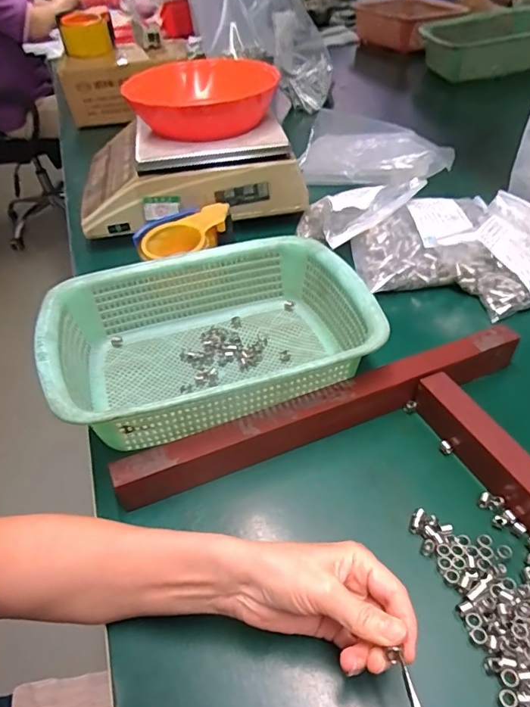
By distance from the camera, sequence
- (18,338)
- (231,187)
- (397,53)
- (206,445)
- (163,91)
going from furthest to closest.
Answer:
(18,338), (397,53), (163,91), (231,187), (206,445)

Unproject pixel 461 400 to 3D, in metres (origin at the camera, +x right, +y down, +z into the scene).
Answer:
(0.169, 0.045, 0.387)

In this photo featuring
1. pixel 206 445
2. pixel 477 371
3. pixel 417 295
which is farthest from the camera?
pixel 417 295

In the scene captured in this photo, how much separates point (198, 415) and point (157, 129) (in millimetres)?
470

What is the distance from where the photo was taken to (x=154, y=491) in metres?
0.368

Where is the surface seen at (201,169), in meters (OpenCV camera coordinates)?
(-0.084, -0.233, 0.685)

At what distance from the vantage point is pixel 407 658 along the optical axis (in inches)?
8.40

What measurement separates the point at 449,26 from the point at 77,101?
89.3cm

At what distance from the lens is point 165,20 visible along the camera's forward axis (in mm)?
1836

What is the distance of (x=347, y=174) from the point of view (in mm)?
835

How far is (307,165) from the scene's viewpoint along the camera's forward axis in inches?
34.26

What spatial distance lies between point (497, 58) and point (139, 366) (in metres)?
1.100

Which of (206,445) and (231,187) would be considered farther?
(231,187)

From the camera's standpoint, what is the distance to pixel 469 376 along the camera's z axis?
17.97 inches

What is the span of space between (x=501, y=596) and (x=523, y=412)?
369mm

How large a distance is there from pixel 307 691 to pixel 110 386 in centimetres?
34.0

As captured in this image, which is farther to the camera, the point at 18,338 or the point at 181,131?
the point at 18,338

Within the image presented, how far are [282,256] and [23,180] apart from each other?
237.2cm

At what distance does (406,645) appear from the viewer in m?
0.215

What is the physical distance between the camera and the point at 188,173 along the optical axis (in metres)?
0.685

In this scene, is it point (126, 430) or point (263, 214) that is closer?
point (126, 430)

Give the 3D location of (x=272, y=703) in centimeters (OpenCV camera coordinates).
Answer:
(0.4, 22.1, 24.8)

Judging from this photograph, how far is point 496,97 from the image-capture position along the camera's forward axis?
1.119m
